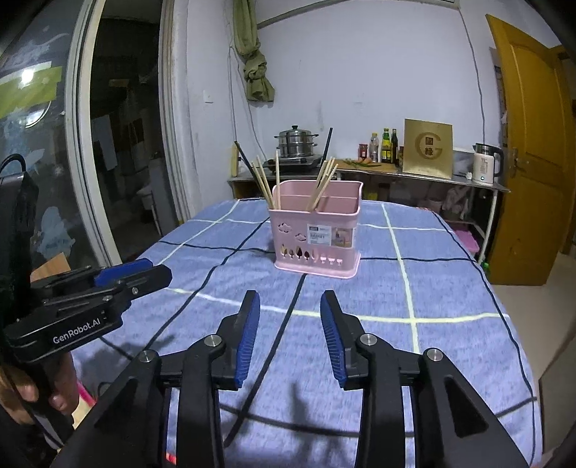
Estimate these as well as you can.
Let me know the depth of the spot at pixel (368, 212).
604 mm
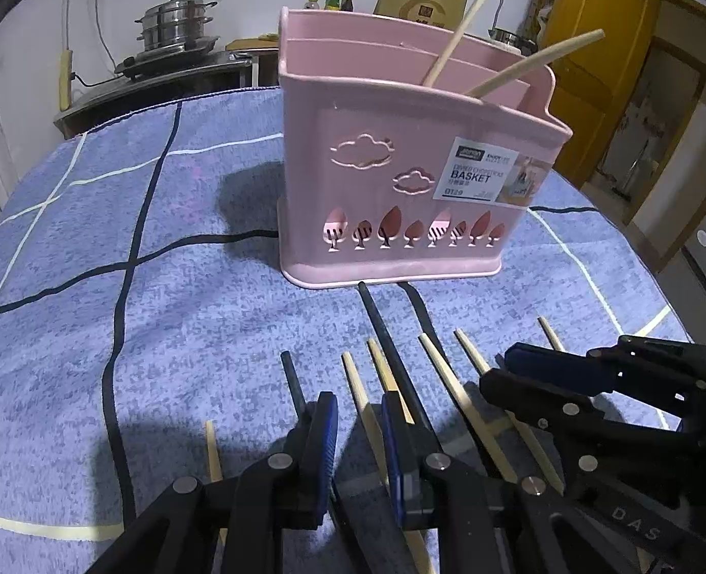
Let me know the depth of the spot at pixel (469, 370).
146 mm
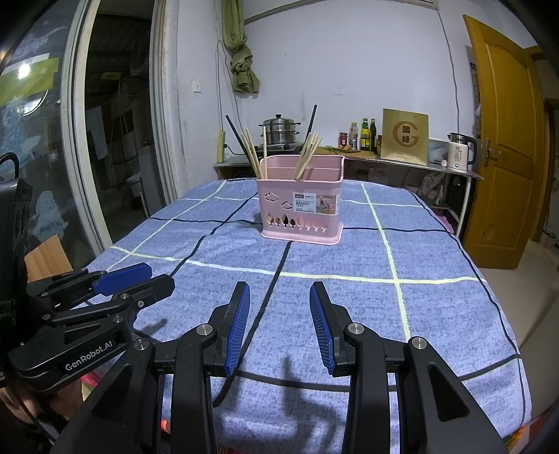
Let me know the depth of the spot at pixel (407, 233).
365 mm
